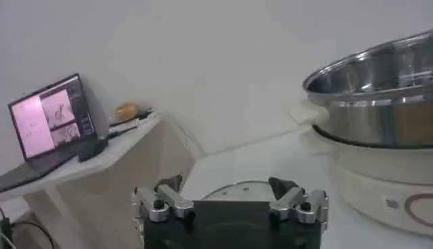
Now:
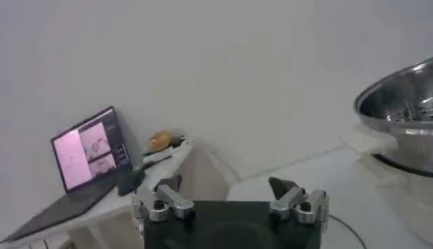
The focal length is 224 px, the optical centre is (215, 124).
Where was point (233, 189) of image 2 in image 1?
[198, 163]
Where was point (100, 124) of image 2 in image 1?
[64, 91]
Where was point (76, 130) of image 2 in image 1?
[37, 97]
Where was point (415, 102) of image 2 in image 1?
[357, 87]
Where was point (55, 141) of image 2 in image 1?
[12, 107]
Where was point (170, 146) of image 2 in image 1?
[137, 118]
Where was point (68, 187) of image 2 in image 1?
[28, 155]
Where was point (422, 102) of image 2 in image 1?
[363, 87]
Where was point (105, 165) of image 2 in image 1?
[69, 134]
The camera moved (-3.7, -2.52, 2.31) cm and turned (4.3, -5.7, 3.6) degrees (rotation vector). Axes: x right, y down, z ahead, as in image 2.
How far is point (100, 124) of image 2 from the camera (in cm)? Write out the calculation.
Match in image 1: (64, 91)
Lens distortion: small
Without the rotation = (64, 91) rotated by (-4.3, 5.7, -3.6) degrees = (94, 118)
Shift in x = 94 - 100 = -6 px, too small to triangulate
Depth ≈ 86.0 cm
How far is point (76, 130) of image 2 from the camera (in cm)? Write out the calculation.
Match in image 1: (37, 97)
Lens distortion: small
Without the rotation = (37, 97) rotated by (-4.3, 5.7, -3.6) degrees = (71, 125)
Shift in x = 71 - 76 = -5 px, too small to triangulate
Depth ≈ 90.2 cm
